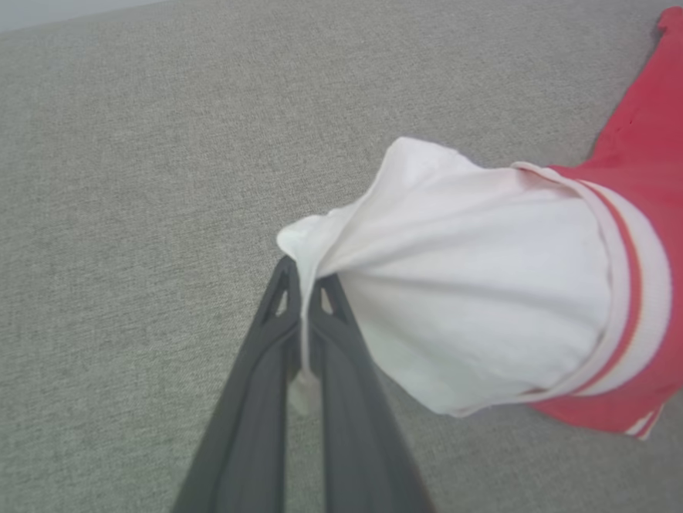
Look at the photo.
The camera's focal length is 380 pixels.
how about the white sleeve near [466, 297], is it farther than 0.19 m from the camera No
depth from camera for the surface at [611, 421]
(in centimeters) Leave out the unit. 15.6
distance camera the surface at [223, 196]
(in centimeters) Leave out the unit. 19.4
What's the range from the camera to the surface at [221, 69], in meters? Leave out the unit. 0.249
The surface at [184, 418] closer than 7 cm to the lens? No
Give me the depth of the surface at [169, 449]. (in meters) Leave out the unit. 0.142
